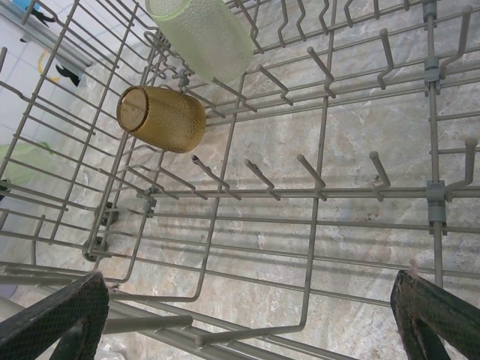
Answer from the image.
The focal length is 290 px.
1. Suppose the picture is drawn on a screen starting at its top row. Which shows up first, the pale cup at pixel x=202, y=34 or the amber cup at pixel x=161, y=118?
the pale cup
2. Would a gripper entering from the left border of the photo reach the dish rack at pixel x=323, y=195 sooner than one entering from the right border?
no
